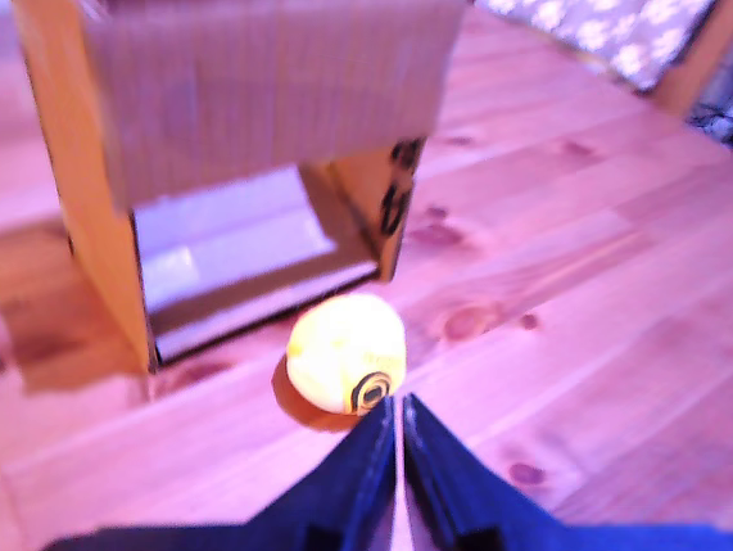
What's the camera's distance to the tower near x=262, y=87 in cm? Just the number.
20
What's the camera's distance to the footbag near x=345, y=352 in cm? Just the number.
24
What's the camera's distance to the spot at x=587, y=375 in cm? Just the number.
29
